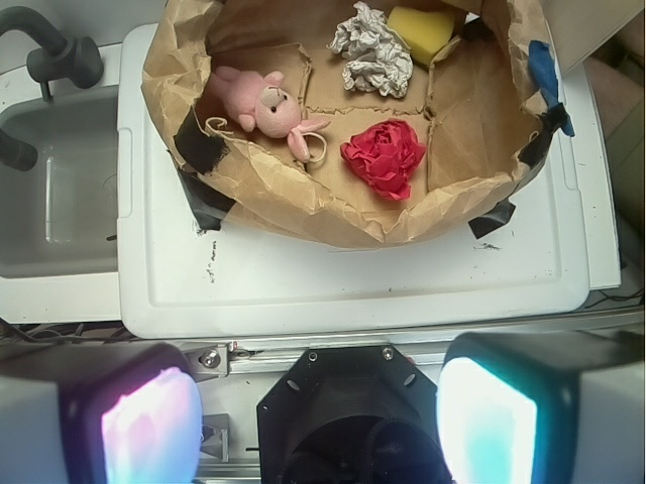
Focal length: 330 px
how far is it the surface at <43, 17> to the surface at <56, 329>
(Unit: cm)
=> 27.9 cm.
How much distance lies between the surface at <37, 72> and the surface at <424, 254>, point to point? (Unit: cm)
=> 39.4 cm.
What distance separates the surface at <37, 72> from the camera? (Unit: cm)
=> 28.8 cm.
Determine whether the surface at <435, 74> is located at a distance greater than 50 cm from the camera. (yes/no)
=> No.
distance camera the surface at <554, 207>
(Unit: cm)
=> 27.5 cm.
